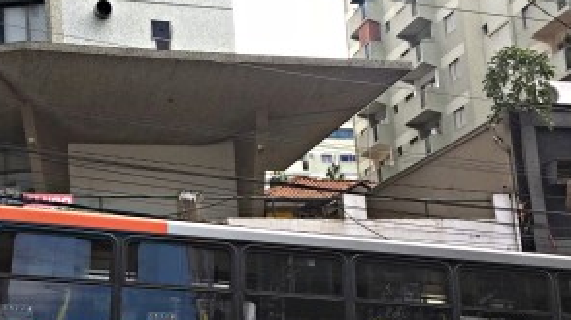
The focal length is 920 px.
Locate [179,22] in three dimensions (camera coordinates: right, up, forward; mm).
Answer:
(-2915, 3766, 25353)

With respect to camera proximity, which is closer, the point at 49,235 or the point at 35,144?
the point at 49,235

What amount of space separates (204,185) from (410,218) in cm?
588

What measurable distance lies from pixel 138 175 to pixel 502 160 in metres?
9.88

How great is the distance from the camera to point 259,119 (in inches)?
974

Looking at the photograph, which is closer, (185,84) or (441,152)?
(185,84)

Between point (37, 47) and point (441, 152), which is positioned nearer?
point (37, 47)

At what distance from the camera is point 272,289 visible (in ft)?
33.4

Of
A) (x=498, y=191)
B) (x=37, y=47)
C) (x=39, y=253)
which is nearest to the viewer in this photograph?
(x=39, y=253)

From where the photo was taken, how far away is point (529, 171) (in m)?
23.0

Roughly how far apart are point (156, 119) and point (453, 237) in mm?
8363

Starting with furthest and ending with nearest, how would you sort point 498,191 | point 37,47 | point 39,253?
point 498,191 → point 37,47 → point 39,253

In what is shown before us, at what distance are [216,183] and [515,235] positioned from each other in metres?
8.58

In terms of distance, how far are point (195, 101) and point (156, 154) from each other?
3.08 metres

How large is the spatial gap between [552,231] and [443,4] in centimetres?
3053

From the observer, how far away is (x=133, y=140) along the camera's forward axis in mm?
25658

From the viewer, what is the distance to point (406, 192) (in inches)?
1139

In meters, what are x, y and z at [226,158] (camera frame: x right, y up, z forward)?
(-1.73, 0.05, 26.71)

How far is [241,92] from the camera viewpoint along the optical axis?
23.5 m

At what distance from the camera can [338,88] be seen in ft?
78.6

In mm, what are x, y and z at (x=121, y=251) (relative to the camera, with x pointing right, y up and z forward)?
(-1757, -975, 9690)

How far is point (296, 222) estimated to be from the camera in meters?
22.3

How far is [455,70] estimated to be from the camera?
49975mm
